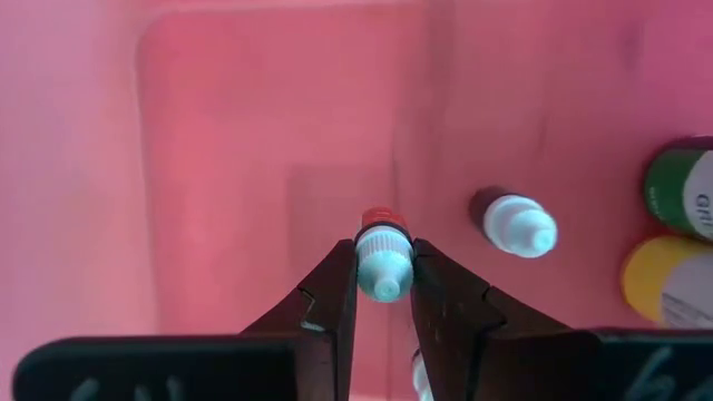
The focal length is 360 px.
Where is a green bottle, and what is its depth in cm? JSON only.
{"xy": [680, 191], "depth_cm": 11.4}
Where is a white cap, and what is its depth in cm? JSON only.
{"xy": [382, 267], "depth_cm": 9.1}
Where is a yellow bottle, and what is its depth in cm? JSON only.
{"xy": [663, 277], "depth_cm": 12.0}
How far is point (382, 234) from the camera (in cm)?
9.9
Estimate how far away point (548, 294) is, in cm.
14.5
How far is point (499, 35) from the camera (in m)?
0.13
